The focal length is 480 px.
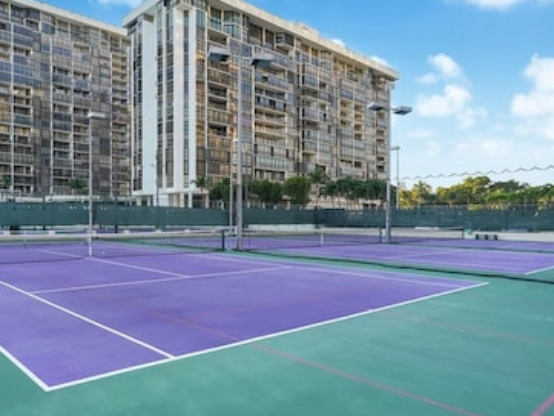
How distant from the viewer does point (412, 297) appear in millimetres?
11628

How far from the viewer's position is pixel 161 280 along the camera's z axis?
1367 centimetres

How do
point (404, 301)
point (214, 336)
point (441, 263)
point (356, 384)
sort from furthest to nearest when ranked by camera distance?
point (441, 263) → point (404, 301) → point (214, 336) → point (356, 384)

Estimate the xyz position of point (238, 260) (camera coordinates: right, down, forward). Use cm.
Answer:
(-168, 223, 2025)

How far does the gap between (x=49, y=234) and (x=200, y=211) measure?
14.3 m

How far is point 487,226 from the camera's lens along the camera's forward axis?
135ft

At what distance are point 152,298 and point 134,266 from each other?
702 centimetres

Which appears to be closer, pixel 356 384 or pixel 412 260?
pixel 356 384

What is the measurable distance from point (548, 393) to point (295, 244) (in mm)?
26240

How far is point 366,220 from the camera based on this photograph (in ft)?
170

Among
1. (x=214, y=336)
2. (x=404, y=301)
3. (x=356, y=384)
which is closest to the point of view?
(x=356, y=384)

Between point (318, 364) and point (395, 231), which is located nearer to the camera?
point (318, 364)

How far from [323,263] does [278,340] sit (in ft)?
39.9

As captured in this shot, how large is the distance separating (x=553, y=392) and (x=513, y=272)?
12.8 metres

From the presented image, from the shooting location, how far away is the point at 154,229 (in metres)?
41.8

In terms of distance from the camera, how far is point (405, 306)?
34.1ft

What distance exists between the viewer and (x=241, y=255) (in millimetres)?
22532

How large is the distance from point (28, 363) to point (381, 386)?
14.5 feet

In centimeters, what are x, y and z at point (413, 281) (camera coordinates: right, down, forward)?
(398, 218, 1442)

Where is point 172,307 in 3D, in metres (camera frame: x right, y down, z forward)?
(-2.16, 2.05, 9.60)

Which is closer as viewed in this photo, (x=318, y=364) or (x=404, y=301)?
(x=318, y=364)

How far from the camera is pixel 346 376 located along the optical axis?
5762mm

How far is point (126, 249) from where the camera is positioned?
996 inches
